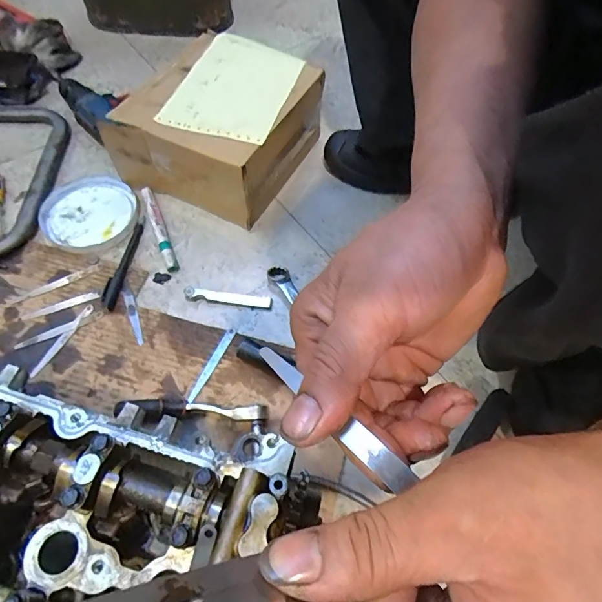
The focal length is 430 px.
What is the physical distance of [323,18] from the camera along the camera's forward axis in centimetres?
84.8

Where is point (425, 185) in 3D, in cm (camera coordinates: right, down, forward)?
(5.7, -5.2, 19.4)

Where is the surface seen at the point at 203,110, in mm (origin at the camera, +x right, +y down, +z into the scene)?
(-121, -237, 531)

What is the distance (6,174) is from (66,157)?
85 millimetres

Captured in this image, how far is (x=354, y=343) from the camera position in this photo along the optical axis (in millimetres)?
157

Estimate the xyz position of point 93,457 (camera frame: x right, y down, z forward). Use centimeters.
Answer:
(-13.9, 10.5, 28.6)

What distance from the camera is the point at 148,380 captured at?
1.522ft

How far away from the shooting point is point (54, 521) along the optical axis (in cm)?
28.5

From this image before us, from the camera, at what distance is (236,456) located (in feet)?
1.030

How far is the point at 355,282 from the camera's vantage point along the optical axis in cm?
16.5

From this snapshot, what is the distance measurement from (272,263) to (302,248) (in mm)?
46

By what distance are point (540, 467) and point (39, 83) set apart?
882 mm

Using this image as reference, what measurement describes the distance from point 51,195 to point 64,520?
44.9 centimetres

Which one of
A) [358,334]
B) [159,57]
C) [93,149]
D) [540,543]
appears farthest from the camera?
[159,57]

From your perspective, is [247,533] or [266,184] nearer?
[247,533]

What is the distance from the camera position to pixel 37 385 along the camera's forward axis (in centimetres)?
45.6

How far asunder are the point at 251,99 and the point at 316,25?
1.380ft

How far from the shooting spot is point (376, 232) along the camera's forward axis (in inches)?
7.05

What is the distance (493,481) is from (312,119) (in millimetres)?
578

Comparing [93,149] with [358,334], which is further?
[93,149]

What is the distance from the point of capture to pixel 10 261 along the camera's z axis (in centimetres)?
53.6

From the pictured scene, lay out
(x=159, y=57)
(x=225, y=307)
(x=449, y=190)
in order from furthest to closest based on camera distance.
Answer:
(x=159, y=57), (x=225, y=307), (x=449, y=190)
